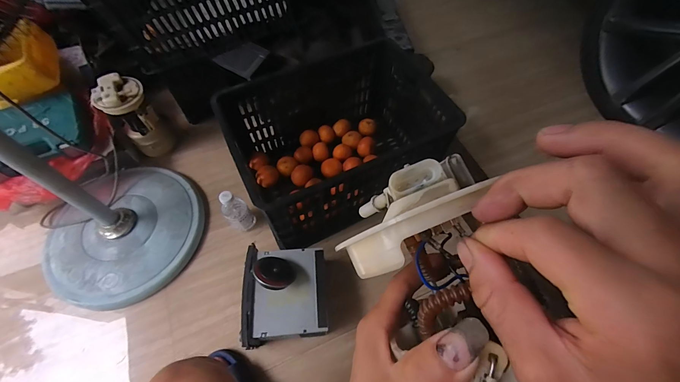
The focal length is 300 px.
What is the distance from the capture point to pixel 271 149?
2.966 ft

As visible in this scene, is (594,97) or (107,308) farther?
(594,97)

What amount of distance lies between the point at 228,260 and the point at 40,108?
595 mm

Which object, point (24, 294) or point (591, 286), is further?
point (24, 294)

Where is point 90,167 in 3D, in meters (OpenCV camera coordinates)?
(-0.652, -0.062, 0.784)

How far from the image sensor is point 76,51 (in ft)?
2.947

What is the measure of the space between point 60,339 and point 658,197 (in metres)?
1.009

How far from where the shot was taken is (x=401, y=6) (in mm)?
1139

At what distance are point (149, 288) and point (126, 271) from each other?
0.071m

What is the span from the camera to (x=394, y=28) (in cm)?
103.6

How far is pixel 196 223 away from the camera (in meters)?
0.810

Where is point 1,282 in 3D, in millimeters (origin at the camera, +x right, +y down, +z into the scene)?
(-814, 221, 723)

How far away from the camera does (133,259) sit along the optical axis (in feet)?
2.430

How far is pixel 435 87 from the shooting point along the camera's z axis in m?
0.715

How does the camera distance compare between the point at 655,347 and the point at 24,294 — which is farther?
the point at 24,294

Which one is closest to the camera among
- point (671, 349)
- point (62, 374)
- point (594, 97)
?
point (671, 349)

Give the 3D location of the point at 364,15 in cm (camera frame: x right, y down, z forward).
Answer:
(9.2, -65.1, 111.4)

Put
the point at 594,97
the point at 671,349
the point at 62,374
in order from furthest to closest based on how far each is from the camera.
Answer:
the point at 594,97 → the point at 62,374 → the point at 671,349

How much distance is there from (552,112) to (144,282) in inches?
53.26

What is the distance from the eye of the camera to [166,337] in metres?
0.685

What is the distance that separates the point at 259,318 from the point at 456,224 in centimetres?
55.1

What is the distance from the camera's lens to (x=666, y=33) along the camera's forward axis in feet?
2.538

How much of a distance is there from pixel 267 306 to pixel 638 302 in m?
0.608
